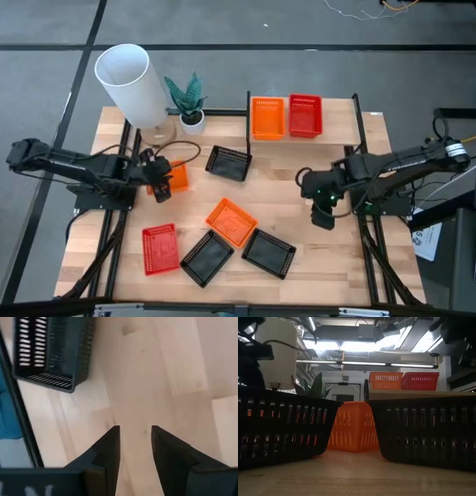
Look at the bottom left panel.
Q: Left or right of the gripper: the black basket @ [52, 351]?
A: Left
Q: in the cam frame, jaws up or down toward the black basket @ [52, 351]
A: Up
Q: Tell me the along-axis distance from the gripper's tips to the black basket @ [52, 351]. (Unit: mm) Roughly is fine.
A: About 197 millimeters
